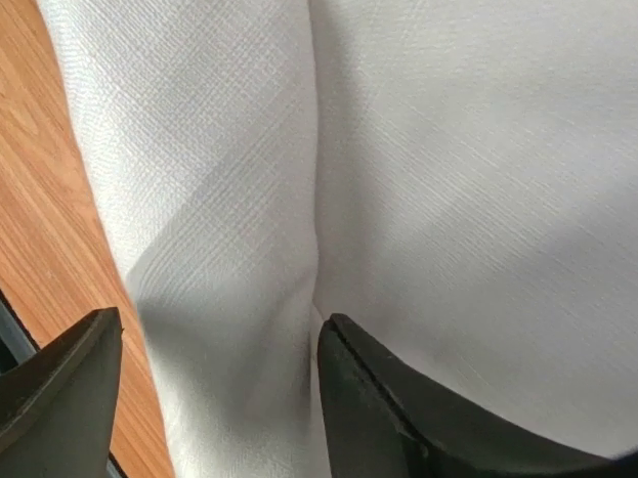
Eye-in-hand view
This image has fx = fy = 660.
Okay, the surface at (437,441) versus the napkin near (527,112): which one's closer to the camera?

The surface at (437,441) is nearer the lens.

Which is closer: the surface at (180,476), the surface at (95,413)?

The surface at (95,413) is closest.

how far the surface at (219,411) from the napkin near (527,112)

roughly 9.1 cm

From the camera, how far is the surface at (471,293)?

I'd say 14.5 cm.

